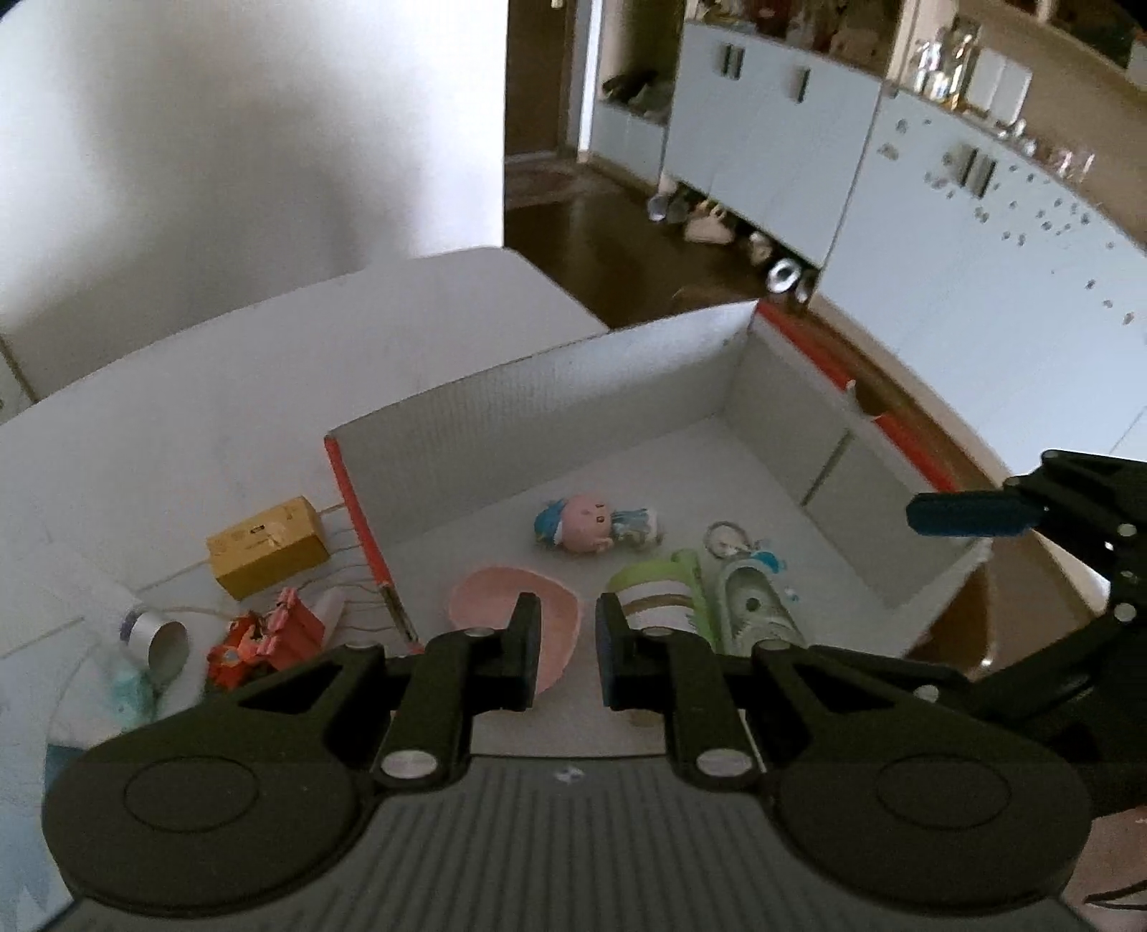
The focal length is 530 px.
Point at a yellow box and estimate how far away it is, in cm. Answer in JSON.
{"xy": [266, 549], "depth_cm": 25.5}
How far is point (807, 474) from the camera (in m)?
0.322
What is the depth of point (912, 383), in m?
1.484
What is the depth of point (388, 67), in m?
0.747
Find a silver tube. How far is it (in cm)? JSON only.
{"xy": [155, 635], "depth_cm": 21.2}
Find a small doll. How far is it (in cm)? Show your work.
Location: (596, 528)
Edges: (534, 524), (659, 524)
Size in the image = 659 − 534 = 125 px
True size ≈ 6.9 cm
Depth = focal length × true size ÷ size in the image = 530 × 6.9 ÷ 125 = 29.3 cm
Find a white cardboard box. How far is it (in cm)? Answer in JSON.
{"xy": [545, 402], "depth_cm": 28.5}
